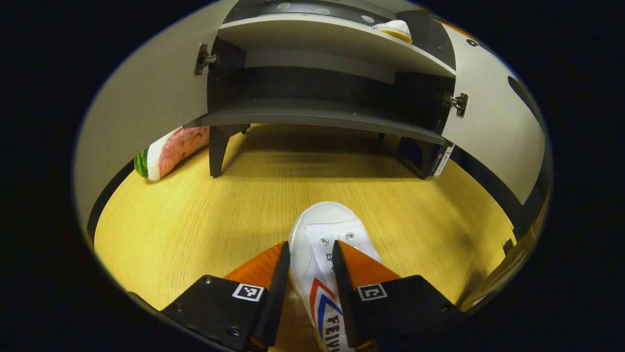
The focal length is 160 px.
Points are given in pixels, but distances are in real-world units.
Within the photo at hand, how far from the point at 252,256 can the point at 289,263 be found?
0.186 ft

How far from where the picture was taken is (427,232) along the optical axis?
19.0 cm

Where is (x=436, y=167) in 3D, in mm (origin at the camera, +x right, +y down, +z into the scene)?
(325, -27, 329)

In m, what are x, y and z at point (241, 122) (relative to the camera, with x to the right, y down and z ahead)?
(-0.091, -0.079, 0.182)

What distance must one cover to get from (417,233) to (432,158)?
0.779ft

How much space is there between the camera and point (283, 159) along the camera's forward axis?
12.11 inches

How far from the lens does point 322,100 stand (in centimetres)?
35.8

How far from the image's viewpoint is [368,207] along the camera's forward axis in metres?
0.227

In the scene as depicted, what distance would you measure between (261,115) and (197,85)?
10.0cm

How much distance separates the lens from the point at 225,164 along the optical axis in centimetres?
27.3

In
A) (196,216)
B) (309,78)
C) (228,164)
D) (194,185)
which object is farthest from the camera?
(309,78)

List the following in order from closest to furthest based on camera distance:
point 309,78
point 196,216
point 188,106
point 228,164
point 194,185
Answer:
point 188,106 < point 196,216 < point 194,185 < point 228,164 < point 309,78

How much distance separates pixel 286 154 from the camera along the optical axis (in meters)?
0.326

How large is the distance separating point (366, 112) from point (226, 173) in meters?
0.294

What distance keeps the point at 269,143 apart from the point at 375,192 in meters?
0.260

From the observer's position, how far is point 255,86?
34.9 centimetres

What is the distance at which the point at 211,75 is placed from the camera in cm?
15.3

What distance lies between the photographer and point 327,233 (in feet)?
0.501

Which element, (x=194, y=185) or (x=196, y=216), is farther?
(x=194, y=185)

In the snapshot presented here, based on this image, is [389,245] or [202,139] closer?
[389,245]

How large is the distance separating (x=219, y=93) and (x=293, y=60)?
23.6cm

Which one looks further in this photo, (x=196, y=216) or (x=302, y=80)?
(x=302, y=80)

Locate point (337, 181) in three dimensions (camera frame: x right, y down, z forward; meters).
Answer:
(0.044, 0.010, 0.272)
